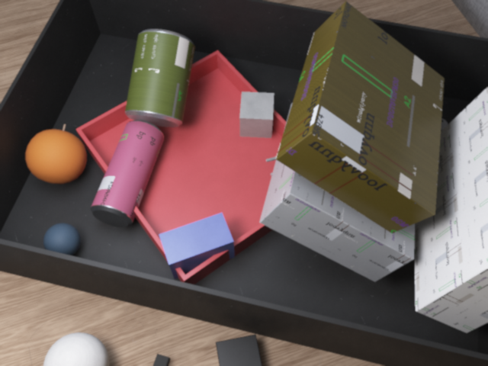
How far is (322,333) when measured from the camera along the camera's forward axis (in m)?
0.536

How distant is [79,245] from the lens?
0.641 meters

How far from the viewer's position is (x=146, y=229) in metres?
0.651

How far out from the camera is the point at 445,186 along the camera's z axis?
1.894 feet

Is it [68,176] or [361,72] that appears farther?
[68,176]

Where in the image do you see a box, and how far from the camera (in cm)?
(367,122), 50.8 cm

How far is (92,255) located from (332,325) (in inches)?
12.33

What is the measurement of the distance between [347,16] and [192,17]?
0.268 m

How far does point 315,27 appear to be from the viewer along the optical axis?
71.2 centimetres

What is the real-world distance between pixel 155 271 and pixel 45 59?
311 millimetres

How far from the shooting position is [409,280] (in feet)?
2.083

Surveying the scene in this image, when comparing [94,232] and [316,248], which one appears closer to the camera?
[316,248]

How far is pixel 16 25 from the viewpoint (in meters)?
0.843

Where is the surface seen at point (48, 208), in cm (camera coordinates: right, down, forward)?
(-25.3, 3.3, 68.4)

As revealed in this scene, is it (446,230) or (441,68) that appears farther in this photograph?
(441,68)

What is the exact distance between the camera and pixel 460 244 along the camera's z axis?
1.670 ft

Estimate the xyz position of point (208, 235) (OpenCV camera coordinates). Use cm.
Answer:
(-4.1, 6.1, 60.6)

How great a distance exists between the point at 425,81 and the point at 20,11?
2.124 ft
